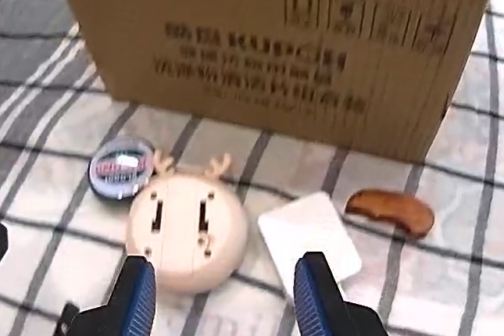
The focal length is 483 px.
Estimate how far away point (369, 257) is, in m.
0.273
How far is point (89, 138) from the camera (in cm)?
34.4
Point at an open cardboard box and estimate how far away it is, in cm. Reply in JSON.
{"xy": [278, 43], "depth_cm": 24.6}
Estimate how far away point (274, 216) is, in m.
0.272
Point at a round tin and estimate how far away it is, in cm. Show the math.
Pixel: (121, 170)
Endpoints: (95, 194), (148, 141)
Span in the image = sqrt((148 - 95)^2 + (194 - 141)^2) = 75 px
Actual span: about 4.9 cm
Depth = focal length * actual span / span in the image = 483 * 4.9 / 75 = 31.6 cm
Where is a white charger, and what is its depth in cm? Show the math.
Pixel: (309, 235)
Endpoints: (272, 259), (346, 229)
Span in the image = sqrt((346 - 272)^2 + (259 - 229)^2) = 80 px
Actual span: about 4.5 cm
Depth = focal length * actual span / span in the image = 483 * 4.5 / 80 = 27.2 cm
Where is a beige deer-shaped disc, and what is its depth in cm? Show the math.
Pixel: (187, 235)
Endpoints: (172, 169), (200, 293)
Span in the image = sqrt((200 - 172)^2 + (293 - 169)^2) = 127 px
Actual span: about 7.3 cm
Depth = focal length * actual span / span in the image = 483 * 7.3 / 127 = 27.8 cm
